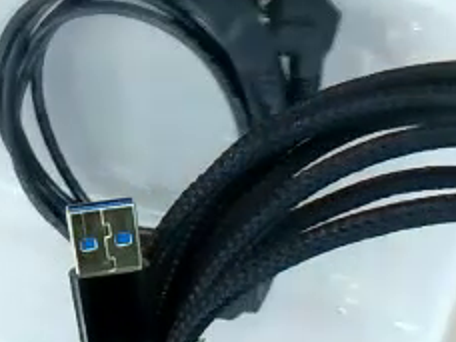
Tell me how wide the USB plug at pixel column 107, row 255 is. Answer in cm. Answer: The width across the USB plug at pixel column 107, row 255 works out to 1.1 cm.
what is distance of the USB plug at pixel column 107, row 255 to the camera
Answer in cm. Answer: The USB plug at pixel column 107, row 255 appears at a camera distance of 12.4 cm.
